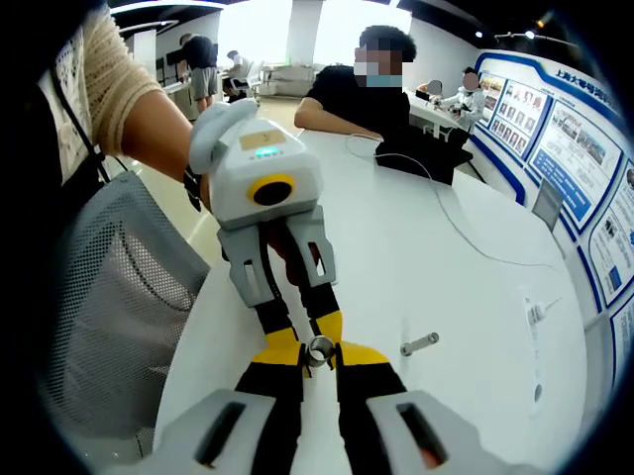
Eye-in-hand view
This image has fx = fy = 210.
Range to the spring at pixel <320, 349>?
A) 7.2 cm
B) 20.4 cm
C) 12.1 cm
C

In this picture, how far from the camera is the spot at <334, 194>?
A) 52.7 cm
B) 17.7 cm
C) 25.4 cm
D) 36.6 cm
D

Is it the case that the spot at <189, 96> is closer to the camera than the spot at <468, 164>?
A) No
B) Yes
B

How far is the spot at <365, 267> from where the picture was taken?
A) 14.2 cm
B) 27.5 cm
B

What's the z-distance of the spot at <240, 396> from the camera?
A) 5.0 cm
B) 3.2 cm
A

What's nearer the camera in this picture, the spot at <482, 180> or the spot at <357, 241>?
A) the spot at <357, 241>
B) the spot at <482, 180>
A

